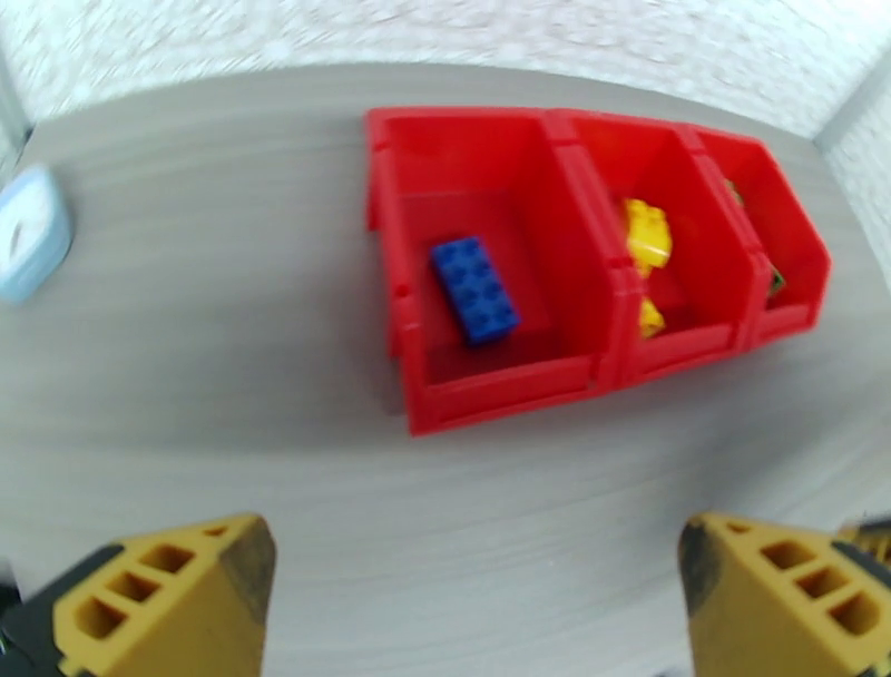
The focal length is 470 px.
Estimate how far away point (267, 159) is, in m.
0.317
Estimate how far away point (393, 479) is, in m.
0.246
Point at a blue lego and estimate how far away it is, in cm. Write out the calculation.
Pixel: (476, 290)
Edge pixels: (452, 241), (497, 339)
Size in pixels = √((497 - 452)² + (339 - 241)²) = 108 px
Physical size ≈ 6.7 cm
Depth = focal length × physical size / size in pixels = 470 × 6.7 / 108 = 29.2 cm
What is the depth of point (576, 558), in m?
0.245
